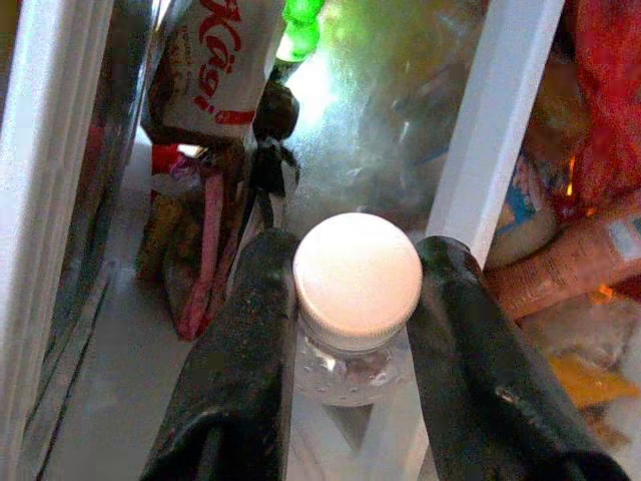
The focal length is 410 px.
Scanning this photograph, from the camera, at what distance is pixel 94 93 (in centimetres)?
11.4

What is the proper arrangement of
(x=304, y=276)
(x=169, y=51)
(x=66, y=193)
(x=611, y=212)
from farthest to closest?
(x=169, y=51)
(x=611, y=212)
(x=66, y=193)
(x=304, y=276)

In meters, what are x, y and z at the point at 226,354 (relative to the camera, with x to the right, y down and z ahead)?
(-0.014, 0.017, 0.060)

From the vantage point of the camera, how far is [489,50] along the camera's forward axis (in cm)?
17.6

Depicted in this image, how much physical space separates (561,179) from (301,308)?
0.30 m

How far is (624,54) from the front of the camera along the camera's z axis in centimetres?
24.7

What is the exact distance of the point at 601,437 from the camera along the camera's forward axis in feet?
0.98

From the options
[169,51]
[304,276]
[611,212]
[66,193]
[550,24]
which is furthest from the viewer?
[169,51]

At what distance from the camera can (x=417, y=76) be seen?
337mm

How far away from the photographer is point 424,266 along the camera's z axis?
0.09 m

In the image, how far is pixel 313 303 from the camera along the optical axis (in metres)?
0.08

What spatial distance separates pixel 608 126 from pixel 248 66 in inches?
10.78

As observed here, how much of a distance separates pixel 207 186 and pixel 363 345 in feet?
1.06

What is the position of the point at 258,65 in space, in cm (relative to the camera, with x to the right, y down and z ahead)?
(-5.4, -14.6, 34.2)

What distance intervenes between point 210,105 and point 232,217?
0.10 meters

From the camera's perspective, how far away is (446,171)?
0.19 m

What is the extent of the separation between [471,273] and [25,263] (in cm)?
11.2

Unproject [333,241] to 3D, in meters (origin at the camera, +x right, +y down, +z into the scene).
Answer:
(0.002, 0.000, 0.088)

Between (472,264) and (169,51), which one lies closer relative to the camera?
(472,264)

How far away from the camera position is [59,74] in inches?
3.98

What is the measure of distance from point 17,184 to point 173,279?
34.0 centimetres

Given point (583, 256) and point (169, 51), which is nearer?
point (583, 256)

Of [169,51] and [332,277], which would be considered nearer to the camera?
[332,277]
